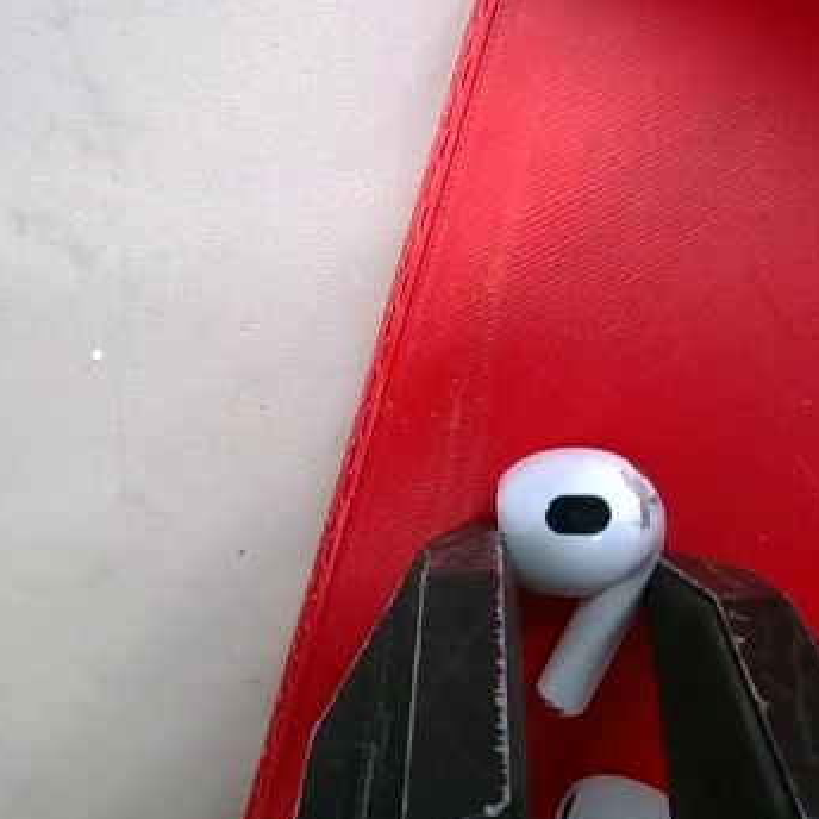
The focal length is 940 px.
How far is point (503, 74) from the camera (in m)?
0.099
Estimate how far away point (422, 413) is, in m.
0.104
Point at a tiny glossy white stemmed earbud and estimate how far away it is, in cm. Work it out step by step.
Position in the image: (582, 517)
Edges: (531, 589), (658, 558)
Size in pixels = sqrt((658 - 531)^2 + (589 - 558)^2) = 131 px
Actual size: about 1.3 cm
Distance from the camera = focal length * actual size / size in pixels = 940 * 1.3 / 131 = 9.3 cm
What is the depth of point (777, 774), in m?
0.065
